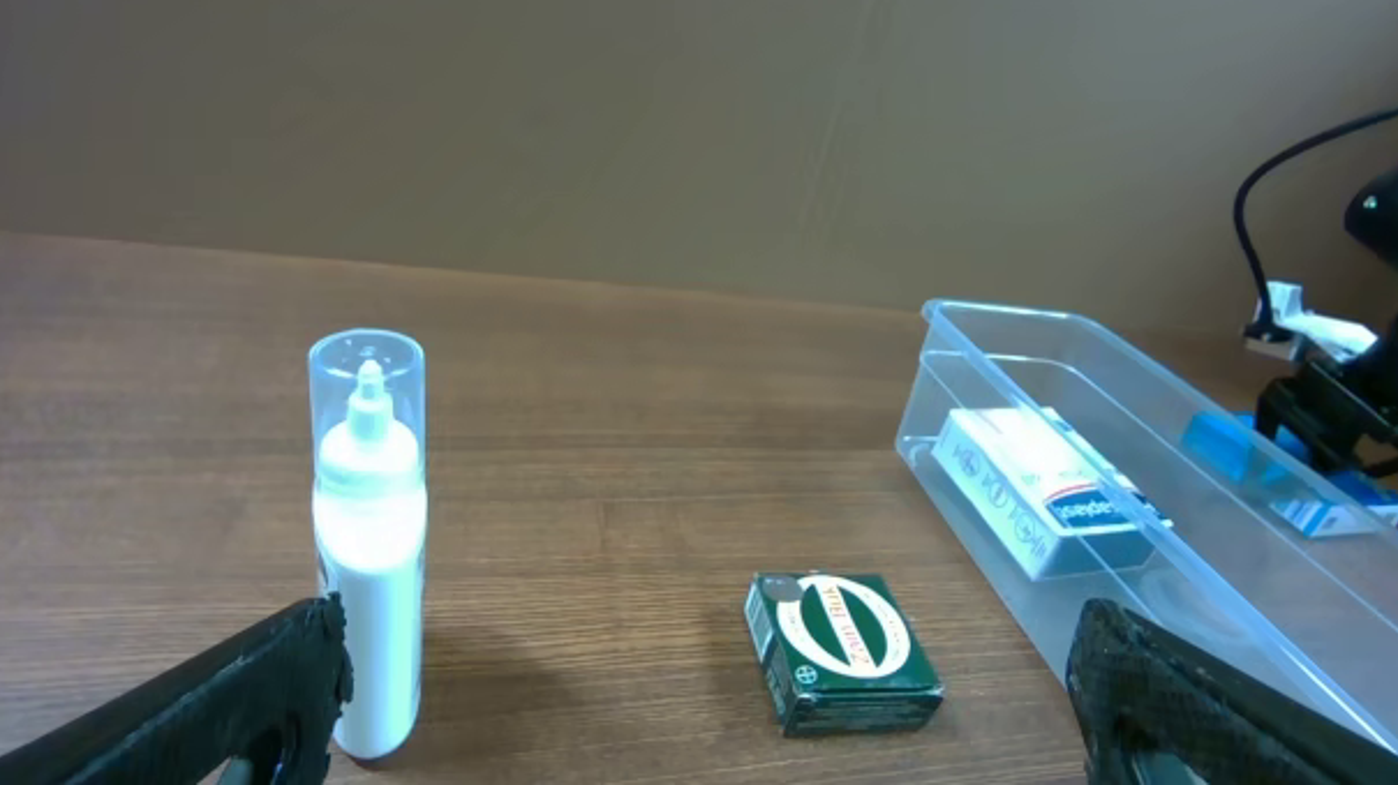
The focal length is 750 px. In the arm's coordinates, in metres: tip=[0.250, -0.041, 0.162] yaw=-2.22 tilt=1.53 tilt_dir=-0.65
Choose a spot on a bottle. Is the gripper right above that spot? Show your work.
Bottle: pixel (368, 541)
Where the gripper would land: below the picture
Gap right in the picture ≈ -0.079 m
Gap up in the picture ≈ 0.087 m
Picture right, in the arm's axes = (cos(yaw), sin(yaw)) = (cos(-2.22), sin(-2.22)) = (-0.605, -0.797)
Picture up, in the arm's axes = (-sin(yaw), cos(yaw)) = (0.797, -0.605)
Move = gap right · picture right + gap up · picture up = -0.079 · (-0.605, -0.797) + 0.087 · (0.797, -0.605) = (0.117, 0.010) m
New position = tip + move = (0.250, -0.041) + (0.117, 0.010) = (0.367, -0.031) m
Length of the move = √(0.117² + 0.010²) = 0.117 m
Lined up (within 0.02 m)? 0.117 ≥ 0.02, so no
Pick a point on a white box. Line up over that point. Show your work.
White box: pixel (1052, 490)
Where the gripper would land: below the picture
Gap right in the picture ≈ 0.182 m
Gap up in the picture ≈ 0.213 m
Picture right, in the arm's axes = (cos(yaw), sin(yaw)) = (cos(-2.22), sin(-2.22)) = (-0.605, -0.797)
Picture up, in the arm's axes = (-sin(yaw), cos(yaw)) = (0.797, -0.605)
Move = gap right · picture right + gap up · picture up = 0.182 · (-0.605, -0.797) + 0.213 · (0.797, -0.605) = (0.060, -0.274) m
New position = tip + move = (0.250, -0.041) + (0.060, -0.274) = (0.310, -0.315) m
Length of the move = √(0.060² + (-0.274)²) = 0.280 m
Already lined up (within 0.02 m)? 0.280 ≥ 0.02, so no
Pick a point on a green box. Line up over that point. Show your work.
Green box: pixel (844, 645)
Where the gripper would land: below the picture
Gap right in the picture ≈ 0.083 m
Gap up in the picture ≈ 0.142 m
Picture right, in the arm's axes = (cos(yaw), sin(yaw)) = (cos(-2.22), sin(-2.22)) = (-0.605, -0.797)
Picture up, in the arm's axes = (-sin(yaw), cos(yaw)) = (0.797, -0.605)
Move = gap right · picture right + gap up · picture up = 0.083 · (-0.605, -0.797) + 0.142 · (0.797, -0.605) = (0.063, -0.152) m
New position = tip + move = (0.250, -0.041) + (0.063, -0.152) = (0.313, -0.193) m
Length of the move = √(0.063² + (-0.152)²) = 0.165 m
Already lined up (within 0.02 m)? 0.165 ≥ 0.02, so no
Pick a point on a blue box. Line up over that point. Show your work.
Blue box: pixel (1278, 467)
Where the gripper would land: below the picture
Gap right in the picture ≈ 0.300 m
Gap up in the picture ≈ 0.233 m
Picture right, in the arm's axes = (cos(yaw), sin(yaw)) = (cos(-2.22), sin(-2.22)) = (-0.605, -0.797)
Picture up, in the arm's axes = (-sin(yaw), cos(yaw)) = (0.797, -0.605)
Move = gap right · picture right + gap up · picture up = 0.300 · (-0.605, -0.797) + 0.233 · (0.797, -0.605) = (0.004, -0.380) m
New position = tip + move = (0.250, -0.041) + (0.004, -0.380) = (0.254, -0.421) m
Length of the move = √(0.004² + (-0.380)²) = 0.380 m
Already lined up (within 0.02 m)? 0.380 ≥ 0.02, so no
